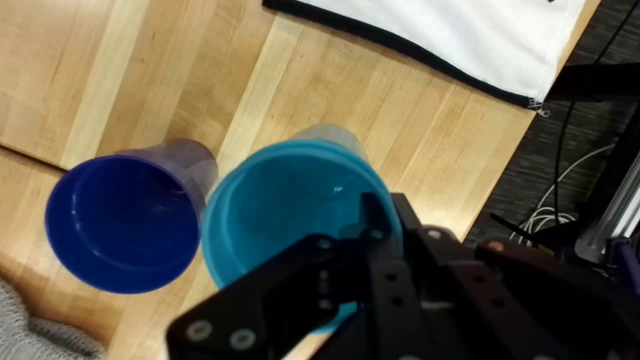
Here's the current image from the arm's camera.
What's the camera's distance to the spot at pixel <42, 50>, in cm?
32.2 cm
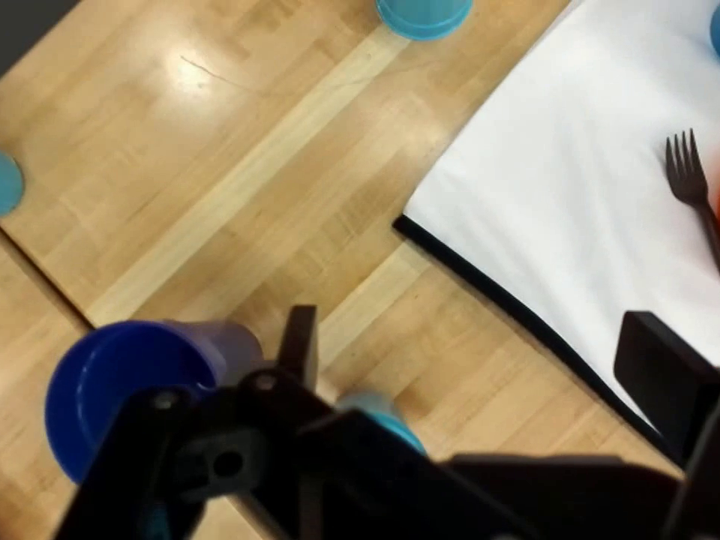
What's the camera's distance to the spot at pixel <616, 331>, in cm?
40.3 cm
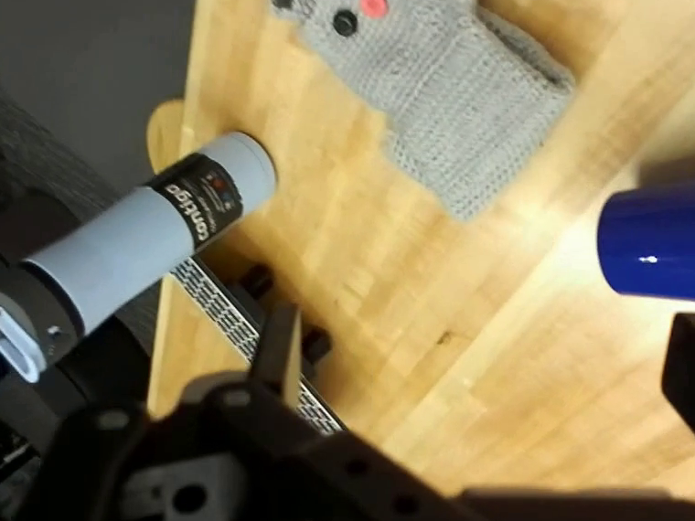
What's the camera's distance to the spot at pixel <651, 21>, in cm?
36.9 cm
